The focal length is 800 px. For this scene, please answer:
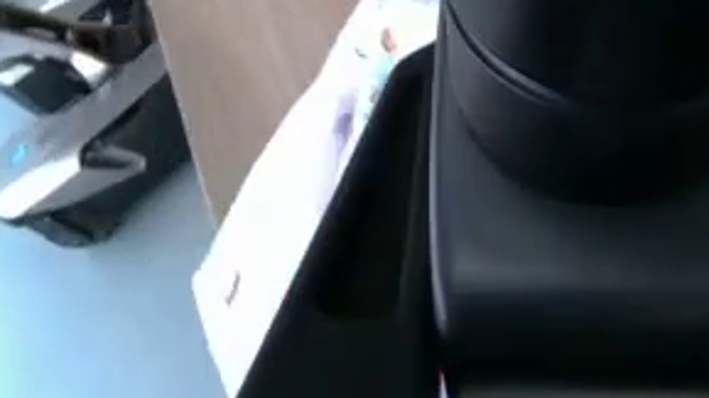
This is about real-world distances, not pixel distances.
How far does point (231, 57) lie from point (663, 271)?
0.562m

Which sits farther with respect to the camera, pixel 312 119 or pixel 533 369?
pixel 312 119

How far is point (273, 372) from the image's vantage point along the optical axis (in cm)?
8.2

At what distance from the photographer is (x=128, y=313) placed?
1765 millimetres

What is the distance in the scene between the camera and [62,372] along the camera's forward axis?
178.7 centimetres

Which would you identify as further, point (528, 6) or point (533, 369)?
point (533, 369)

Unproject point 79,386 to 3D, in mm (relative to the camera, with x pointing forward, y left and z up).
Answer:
(1740, 526, -362)

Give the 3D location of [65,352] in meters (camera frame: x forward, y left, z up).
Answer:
(1.816, 0.580, -0.307)

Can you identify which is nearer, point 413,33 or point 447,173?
point 447,173

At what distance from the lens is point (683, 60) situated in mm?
60

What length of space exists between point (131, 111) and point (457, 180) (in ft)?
5.368

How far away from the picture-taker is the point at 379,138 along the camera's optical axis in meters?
0.106

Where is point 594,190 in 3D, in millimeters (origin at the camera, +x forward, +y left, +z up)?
(77, -24, 1)

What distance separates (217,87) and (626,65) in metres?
0.559

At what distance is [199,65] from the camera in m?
0.629

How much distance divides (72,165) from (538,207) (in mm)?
1658

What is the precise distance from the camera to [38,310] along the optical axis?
1.929 metres

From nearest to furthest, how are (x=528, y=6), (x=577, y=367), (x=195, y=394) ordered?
(x=528, y=6), (x=577, y=367), (x=195, y=394)

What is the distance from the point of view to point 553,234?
80 millimetres

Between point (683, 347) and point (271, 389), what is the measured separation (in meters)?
0.041

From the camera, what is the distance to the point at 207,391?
1548 mm

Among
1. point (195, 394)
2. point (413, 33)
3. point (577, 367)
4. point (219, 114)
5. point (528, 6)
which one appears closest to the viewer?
point (528, 6)

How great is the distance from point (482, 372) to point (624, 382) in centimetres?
1.5
